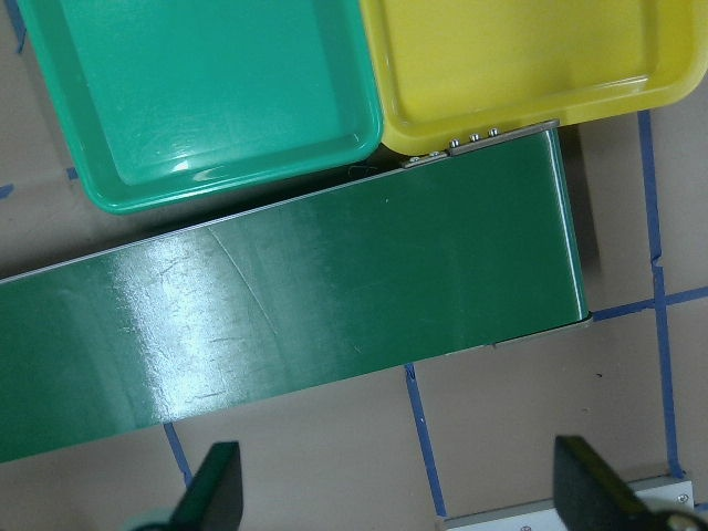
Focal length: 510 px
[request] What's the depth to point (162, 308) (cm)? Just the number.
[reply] 40.3
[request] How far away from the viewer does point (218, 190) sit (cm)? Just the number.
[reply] 42.1
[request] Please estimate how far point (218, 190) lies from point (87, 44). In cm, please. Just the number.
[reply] 15.7
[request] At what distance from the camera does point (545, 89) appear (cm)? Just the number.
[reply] 42.1
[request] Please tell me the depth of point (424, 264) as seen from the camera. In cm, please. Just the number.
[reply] 39.2
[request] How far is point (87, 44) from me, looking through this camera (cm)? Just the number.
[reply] 41.4
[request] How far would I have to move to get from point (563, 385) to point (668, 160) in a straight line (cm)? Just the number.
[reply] 22.2
